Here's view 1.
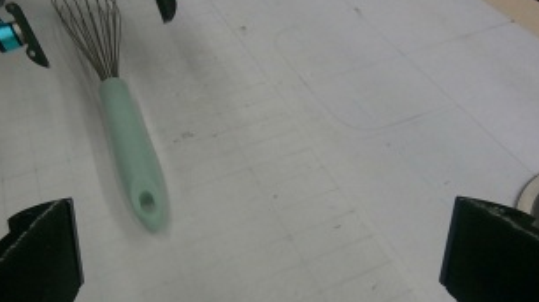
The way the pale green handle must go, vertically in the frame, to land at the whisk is up.
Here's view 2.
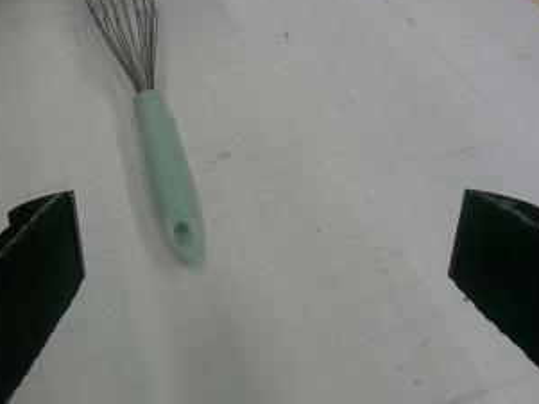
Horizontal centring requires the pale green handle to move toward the right.
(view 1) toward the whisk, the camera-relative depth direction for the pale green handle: farther
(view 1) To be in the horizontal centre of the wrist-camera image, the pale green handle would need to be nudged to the right.
